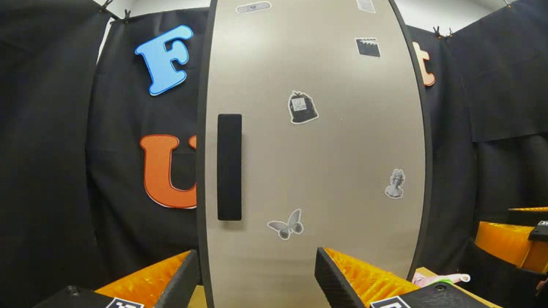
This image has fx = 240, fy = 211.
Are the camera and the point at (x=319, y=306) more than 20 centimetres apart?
Yep

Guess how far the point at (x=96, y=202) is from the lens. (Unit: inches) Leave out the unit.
27.5

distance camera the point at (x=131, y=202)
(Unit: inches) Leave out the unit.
28.1

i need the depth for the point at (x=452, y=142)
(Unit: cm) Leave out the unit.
85.1

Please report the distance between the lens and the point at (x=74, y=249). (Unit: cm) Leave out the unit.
56.0

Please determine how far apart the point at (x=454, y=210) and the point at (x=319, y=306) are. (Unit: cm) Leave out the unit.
91.2

